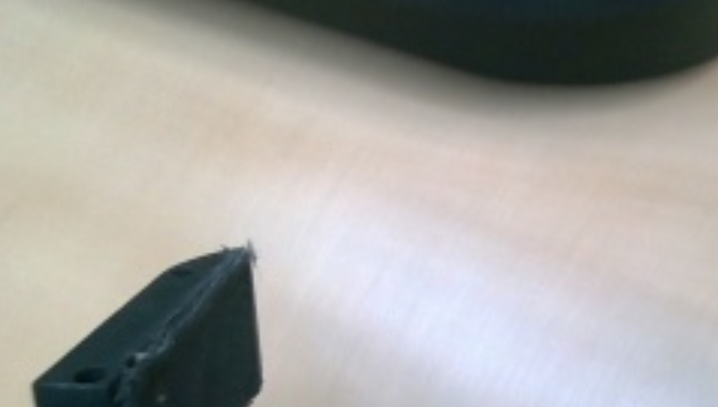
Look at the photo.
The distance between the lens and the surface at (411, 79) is 19.1 cm.
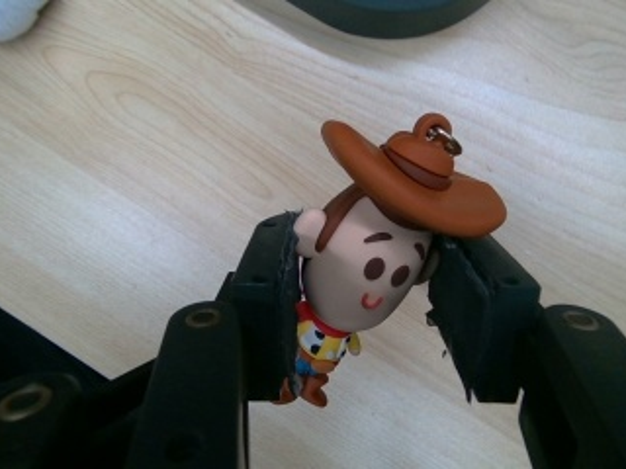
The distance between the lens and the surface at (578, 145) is 21.5 cm.
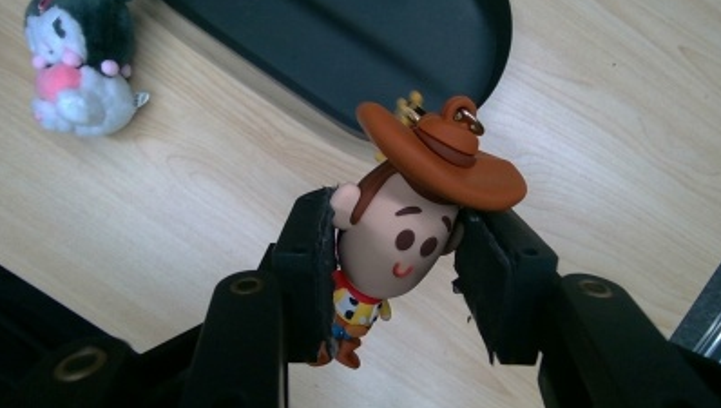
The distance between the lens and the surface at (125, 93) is 27.7 cm.
